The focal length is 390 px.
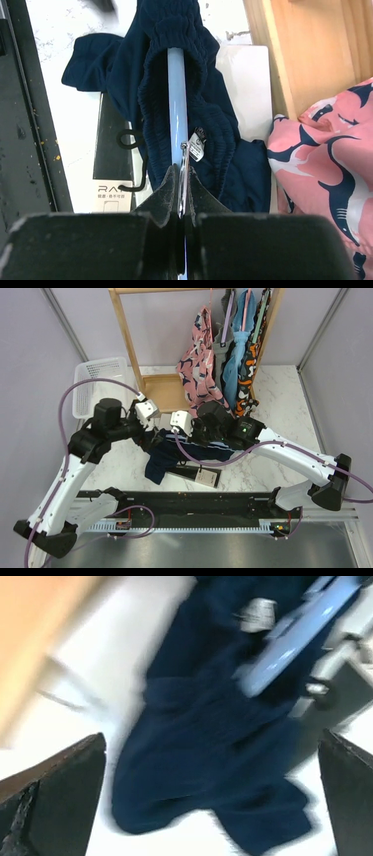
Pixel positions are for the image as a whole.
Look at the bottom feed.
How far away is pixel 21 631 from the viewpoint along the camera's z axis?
18.39 inches

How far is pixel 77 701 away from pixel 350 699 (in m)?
0.298

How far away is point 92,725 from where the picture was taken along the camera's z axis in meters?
0.445

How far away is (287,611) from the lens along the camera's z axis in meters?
0.343

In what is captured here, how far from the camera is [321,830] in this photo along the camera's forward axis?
0.393 m

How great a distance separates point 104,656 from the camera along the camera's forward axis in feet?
1.331

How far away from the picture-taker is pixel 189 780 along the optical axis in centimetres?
23.0

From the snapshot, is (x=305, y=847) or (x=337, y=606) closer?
(x=337, y=606)

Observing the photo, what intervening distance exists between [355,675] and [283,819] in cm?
16.3

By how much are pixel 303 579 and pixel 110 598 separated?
20.0 centimetres

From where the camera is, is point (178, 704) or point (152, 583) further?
point (152, 583)

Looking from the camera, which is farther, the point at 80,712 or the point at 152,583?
the point at 80,712

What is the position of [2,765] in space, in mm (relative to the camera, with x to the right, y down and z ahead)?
(-208, 56, 458)

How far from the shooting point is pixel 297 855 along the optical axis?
1.295ft

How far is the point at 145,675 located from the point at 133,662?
0.069 ft

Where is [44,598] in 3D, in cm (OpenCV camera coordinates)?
(-16.9, -14.1, 46.7)

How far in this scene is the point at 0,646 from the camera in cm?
46.9
